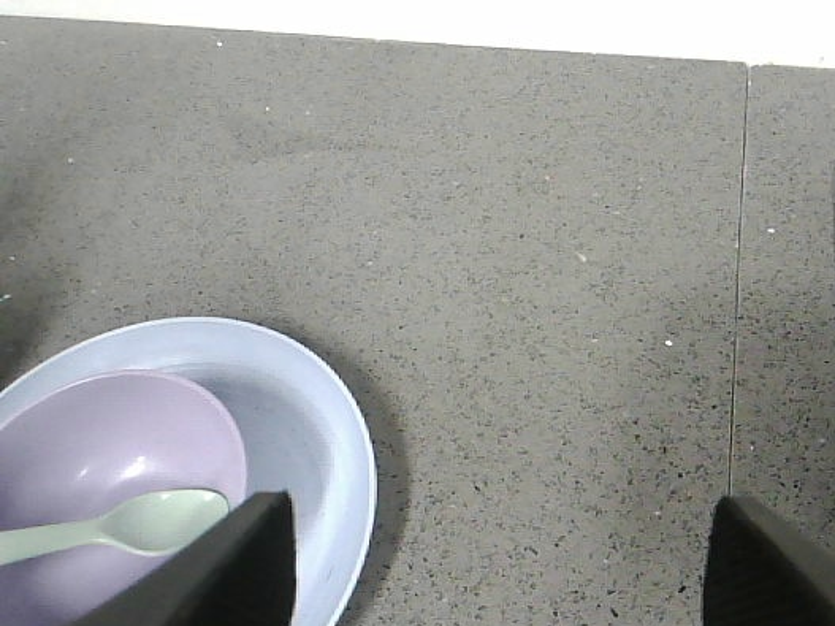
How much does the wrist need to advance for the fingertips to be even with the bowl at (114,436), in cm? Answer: Roughly 26.4 cm.
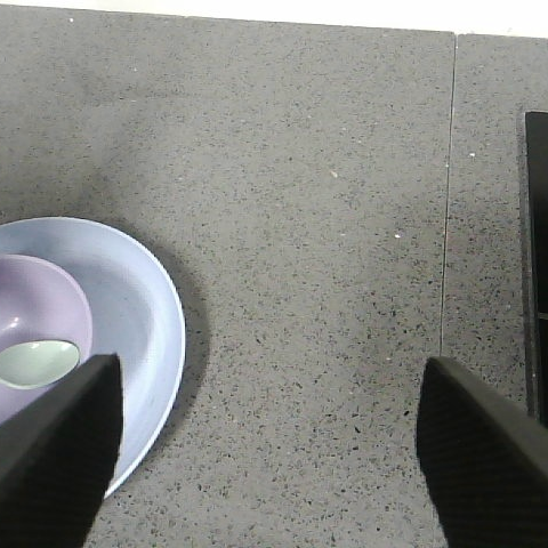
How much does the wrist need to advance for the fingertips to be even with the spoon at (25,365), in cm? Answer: Roughly 22.8 cm.
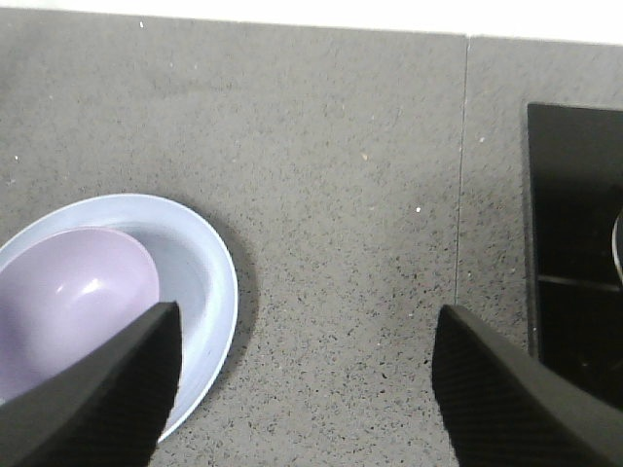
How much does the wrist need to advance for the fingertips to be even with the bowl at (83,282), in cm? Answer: Roughly 25.6 cm.
